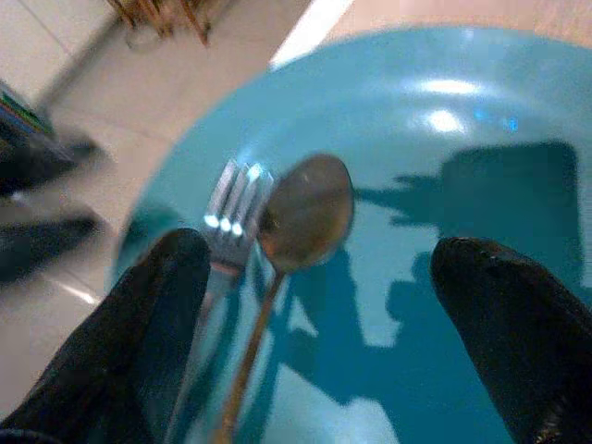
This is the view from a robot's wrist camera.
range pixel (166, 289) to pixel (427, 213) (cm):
11.0
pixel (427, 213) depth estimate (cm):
14.9
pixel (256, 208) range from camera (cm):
16.7
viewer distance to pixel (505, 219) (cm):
14.0
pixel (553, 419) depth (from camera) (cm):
6.3
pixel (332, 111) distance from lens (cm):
17.2
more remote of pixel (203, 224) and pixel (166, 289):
pixel (203, 224)
